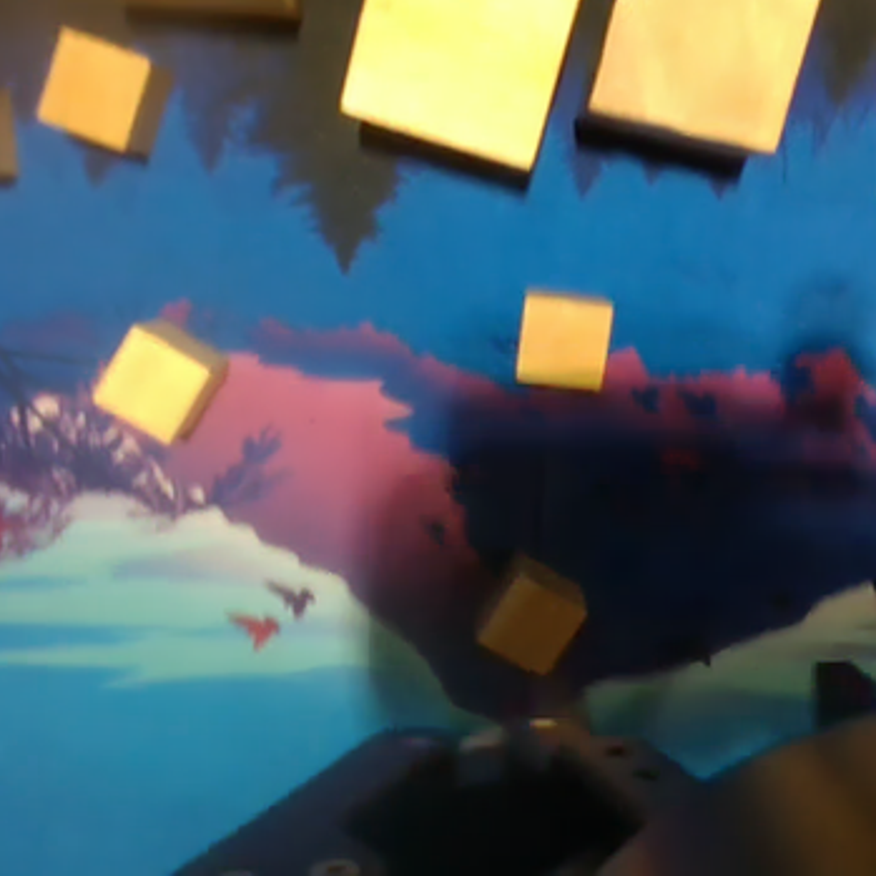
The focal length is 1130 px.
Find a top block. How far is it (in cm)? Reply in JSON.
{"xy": [699, 89], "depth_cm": 33.9}
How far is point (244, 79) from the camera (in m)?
0.393
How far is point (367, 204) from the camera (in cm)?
40.2
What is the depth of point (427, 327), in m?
0.410
